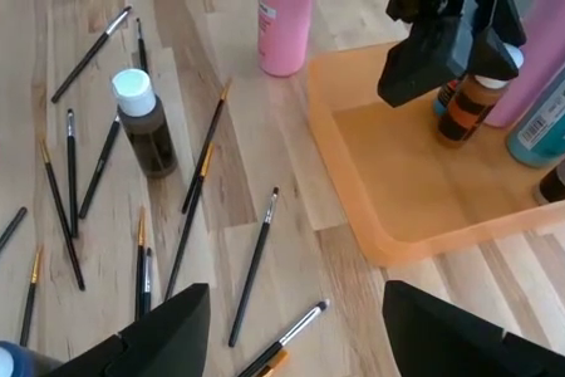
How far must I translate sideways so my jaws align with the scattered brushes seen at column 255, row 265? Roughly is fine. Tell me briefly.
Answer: Something like 2 centimetres left.
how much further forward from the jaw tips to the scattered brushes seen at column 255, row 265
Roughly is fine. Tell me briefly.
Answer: Still 20 centimetres.
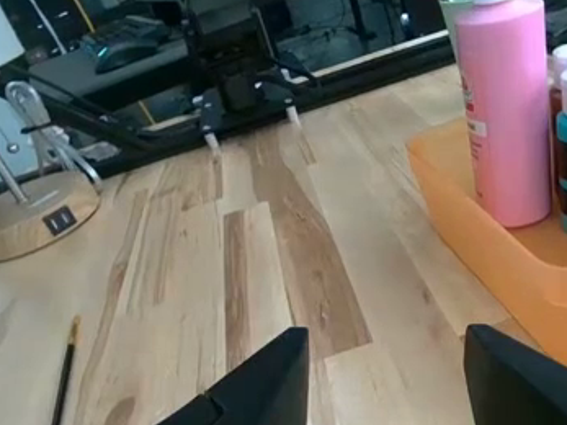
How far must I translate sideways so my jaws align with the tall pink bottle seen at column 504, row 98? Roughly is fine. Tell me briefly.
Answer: Something like 8 centimetres right.
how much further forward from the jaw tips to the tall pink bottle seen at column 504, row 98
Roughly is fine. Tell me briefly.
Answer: Still 22 centimetres.
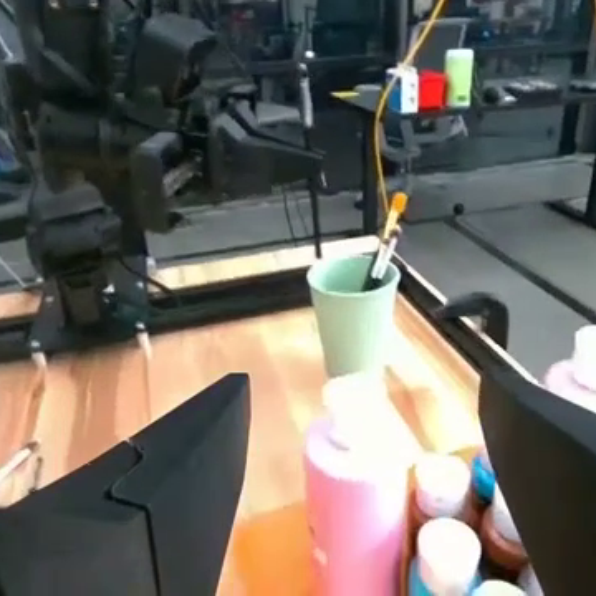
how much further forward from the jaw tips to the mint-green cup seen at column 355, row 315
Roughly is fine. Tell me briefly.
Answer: Still 33 centimetres.
